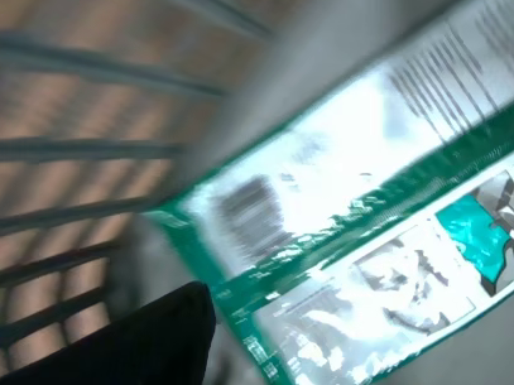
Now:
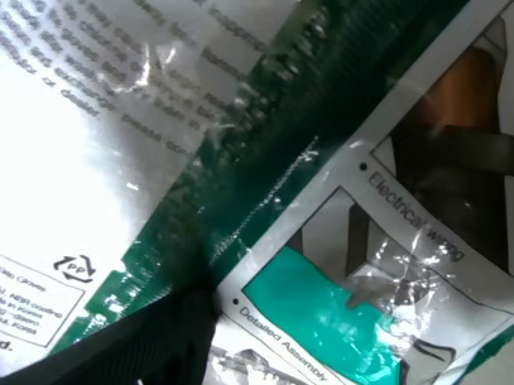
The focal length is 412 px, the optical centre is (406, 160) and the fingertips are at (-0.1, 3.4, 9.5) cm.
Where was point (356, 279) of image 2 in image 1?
[500, 212]
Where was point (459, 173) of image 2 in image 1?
out of view
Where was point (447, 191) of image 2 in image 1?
out of view
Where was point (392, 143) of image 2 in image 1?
out of view
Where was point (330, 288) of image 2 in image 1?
[483, 216]
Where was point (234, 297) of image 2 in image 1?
[428, 217]
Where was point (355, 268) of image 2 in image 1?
[501, 207]
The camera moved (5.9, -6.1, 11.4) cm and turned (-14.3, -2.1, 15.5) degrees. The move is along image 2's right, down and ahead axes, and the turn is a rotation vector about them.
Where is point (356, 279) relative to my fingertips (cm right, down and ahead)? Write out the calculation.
In image 1: (500, 212)
Lens distortion: small
With the camera's turn undone = (500, 212) rotated by (14.3, 2.1, -15.5) degrees = (513, 80)
Parallax in y = 80 − 279 = -199 px
Pixels from centre = 80 − 160 = -80 px
Depth = (focal length × move down − pixels from centre × move ahead) ÷ parallax = (412 × (-6.1) − (-80) × 11.4) ÷ (-199) = (-2513.2 − (-912)) ÷ (-199) = -1601.2 ÷ (-199) = 8.0 cm
Right of the camera = (x − centre x) × depth ÷ focal length = (356 − 406) × 8.0 ÷ 412 = -1.0 cm
Down from the camera = (y − centre y) × depth ÷ focal length = (279 − 160) × 8.0 ÷ 412 = 2.3 cm
Offset = (right, down, depth) − fingertips = (-1.0, 2.3, 8.0) − (-0.1, 3.4, 9.5) = (-0.9, -1.1, -1.5) cm
Is that point where the fingertips would close? maybe
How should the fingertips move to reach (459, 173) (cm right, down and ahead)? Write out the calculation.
In image 1: out of view, so can't triangulate
Depth by eye ≈ 7.8 cm
Right of the camera = (x − centre x) × depth ÷ focal length = (459 − 406) × 7.8 ÷ 412 = 1.0 cm
Down from the camera = (y − centre y) × depth ÷ focal length = (173 − 160) × 7.8 ÷ 412 = 0.2 cm
Offset = (right, down, depth) − fingertips = (1.0, 0.2, 7.8) − (-0.1, 3.4, 9.5) = (1.1, -3.2, -1.7) cm
Is that point where the fingertips would close? no
